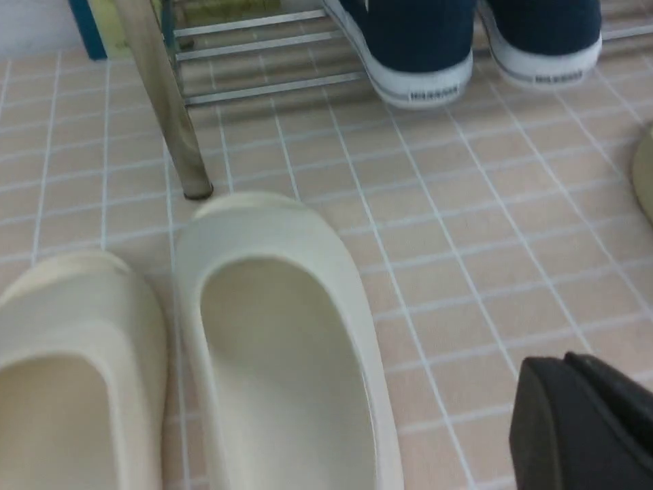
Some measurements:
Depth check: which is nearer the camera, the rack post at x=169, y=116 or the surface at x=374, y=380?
the surface at x=374, y=380
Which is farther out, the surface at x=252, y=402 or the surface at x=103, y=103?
the surface at x=103, y=103
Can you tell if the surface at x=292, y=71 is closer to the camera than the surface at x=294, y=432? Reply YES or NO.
NO
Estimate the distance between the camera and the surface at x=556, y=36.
423 millimetres
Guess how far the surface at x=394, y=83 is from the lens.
418 millimetres
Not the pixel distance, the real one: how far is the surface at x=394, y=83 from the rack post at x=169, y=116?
154 millimetres
